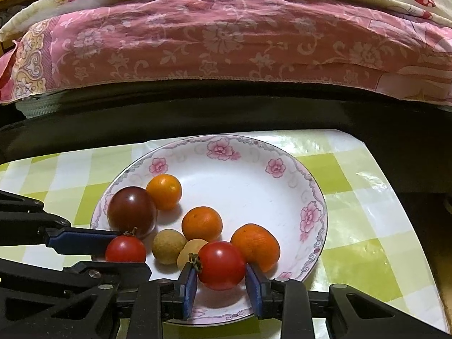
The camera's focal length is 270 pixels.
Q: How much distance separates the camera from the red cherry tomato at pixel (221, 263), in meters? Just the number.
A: 0.138
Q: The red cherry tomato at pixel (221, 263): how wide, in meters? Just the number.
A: 0.026
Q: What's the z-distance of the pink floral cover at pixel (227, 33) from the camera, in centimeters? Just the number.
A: 23.7
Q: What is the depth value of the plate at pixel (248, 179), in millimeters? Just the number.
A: 243
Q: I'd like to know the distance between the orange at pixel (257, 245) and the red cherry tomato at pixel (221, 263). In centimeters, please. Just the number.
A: 3.5
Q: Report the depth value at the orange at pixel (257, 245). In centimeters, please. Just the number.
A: 16.4
